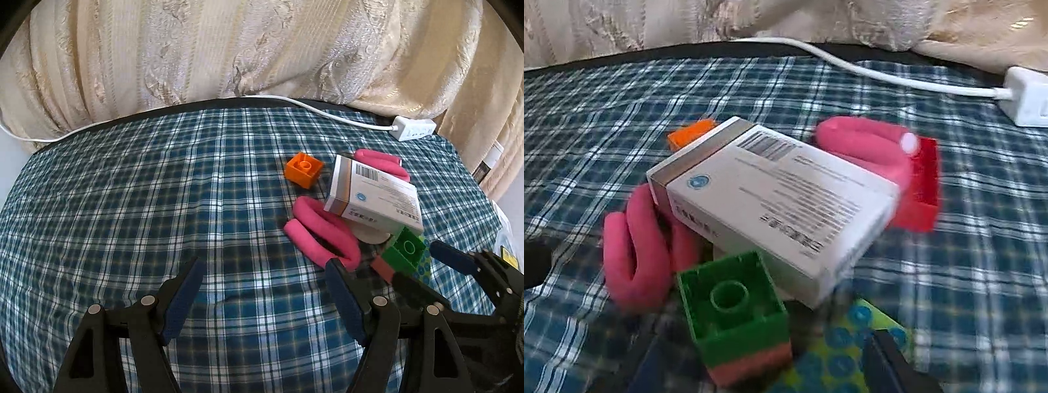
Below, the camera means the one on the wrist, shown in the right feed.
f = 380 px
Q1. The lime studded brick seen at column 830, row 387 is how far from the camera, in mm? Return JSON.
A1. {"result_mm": 129}

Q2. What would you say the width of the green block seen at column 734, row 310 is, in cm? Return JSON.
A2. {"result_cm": 3.1}

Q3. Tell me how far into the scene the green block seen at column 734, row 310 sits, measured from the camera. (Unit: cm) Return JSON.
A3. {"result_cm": 12.4}

